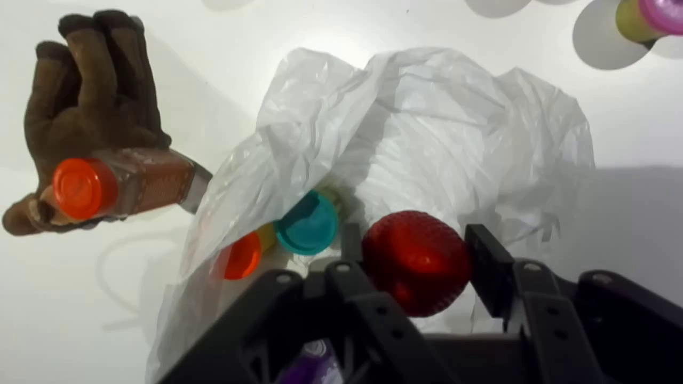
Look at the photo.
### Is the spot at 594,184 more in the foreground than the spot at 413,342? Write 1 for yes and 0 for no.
0

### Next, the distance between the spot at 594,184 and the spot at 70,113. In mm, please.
Approx. 436 millimetres.

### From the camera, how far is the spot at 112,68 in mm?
Approx. 336 millimetres.

